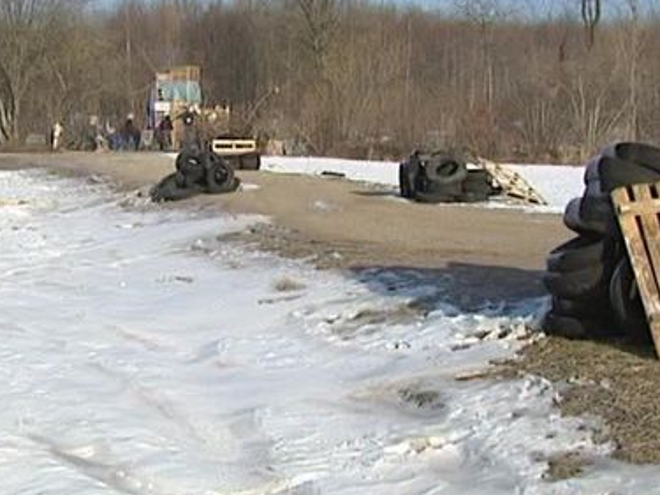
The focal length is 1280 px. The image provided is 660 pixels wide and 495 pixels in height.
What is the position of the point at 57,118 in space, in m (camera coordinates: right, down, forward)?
(-14.66, -6.91, 69.18)

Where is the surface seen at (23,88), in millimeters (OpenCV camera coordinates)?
(-16437, -8508, 69190)

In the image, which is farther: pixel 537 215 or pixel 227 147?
pixel 227 147

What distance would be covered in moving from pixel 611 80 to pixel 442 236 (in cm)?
3002

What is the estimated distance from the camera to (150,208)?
24128 millimetres

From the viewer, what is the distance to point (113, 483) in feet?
22.2

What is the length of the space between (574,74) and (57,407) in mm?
39255

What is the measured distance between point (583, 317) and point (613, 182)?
0.96m

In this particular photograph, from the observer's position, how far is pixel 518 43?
6303cm

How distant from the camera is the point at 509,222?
58.2 feet

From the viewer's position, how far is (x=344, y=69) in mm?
52174

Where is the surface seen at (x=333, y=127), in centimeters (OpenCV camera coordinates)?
(14, -473, 5043)

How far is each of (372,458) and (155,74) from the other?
64.8m

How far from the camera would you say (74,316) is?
40.8 ft

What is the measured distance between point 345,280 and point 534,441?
6285 mm

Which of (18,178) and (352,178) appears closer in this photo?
(352,178)

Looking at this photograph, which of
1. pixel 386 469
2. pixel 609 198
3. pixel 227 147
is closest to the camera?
pixel 386 469

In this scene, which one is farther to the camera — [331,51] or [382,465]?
[331,51]

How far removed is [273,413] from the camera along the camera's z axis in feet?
26.6

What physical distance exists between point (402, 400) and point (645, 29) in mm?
43925

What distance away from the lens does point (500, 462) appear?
21.3 feet

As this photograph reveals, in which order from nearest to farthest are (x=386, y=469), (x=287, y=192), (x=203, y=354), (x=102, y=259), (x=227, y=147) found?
1. (x=386, y=469)
2. (x=203, y=354)
3. (x=102, y=259)
4. (x=287, y=192)
5. (x=227, y=147)

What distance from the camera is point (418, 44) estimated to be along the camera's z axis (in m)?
65.0
